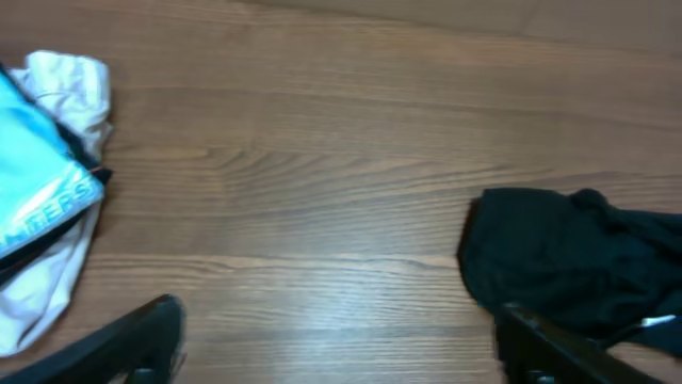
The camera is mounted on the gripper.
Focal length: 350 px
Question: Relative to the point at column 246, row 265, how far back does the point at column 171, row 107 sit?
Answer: 6.4 centimetres.

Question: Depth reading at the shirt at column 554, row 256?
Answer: 37.7 centimetres.

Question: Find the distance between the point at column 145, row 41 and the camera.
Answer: 44.2 centimetres.

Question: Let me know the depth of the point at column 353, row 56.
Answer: 48.9 centimetres.

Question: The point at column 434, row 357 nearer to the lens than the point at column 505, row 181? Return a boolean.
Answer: True

